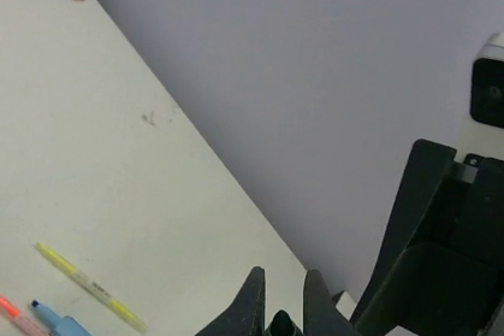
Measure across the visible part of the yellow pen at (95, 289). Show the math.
Actual size ~ 14.2 cm
Endpoints: (36, 243), (145, 329)
Size in pixels = sqrt((145 - 36)**2 + (329 - 243)**2) = 139 px
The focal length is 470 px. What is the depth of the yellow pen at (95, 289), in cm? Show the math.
Distance = focal length * actual size / size in pixels = 470 * 14.2 / 139 = 48.0 cm
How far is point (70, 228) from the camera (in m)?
0.51
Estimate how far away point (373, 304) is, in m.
0.21
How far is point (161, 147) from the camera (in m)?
0.71
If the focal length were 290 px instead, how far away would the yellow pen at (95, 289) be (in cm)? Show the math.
Distance = focal length * actual size / size in pixels = 290 * 14.2 / 139 = 29.6 cm
